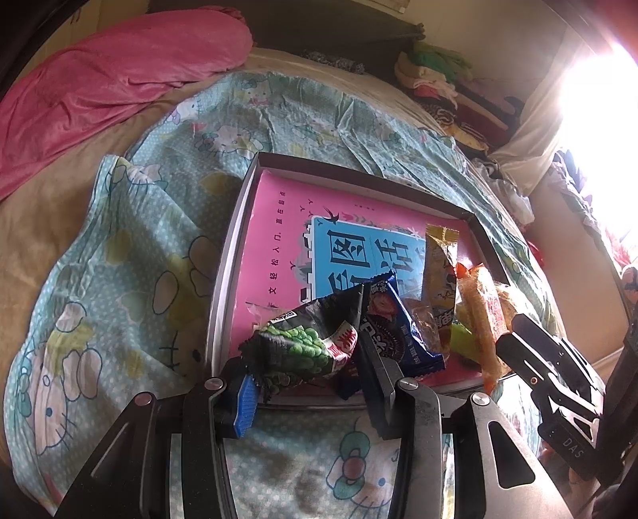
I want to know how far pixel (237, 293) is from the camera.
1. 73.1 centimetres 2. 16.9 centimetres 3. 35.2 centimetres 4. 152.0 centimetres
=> 2.
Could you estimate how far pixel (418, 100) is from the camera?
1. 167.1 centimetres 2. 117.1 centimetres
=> 2.
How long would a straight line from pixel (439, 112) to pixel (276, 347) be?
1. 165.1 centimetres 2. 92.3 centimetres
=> 1.
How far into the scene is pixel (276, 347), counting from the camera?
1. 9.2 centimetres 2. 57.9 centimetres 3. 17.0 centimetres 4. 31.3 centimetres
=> 1.
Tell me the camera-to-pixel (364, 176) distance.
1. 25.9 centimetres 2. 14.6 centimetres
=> 1.
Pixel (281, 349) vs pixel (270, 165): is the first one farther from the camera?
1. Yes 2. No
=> 2.
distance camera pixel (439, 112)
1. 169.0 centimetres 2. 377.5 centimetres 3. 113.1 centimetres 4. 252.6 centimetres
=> 3.
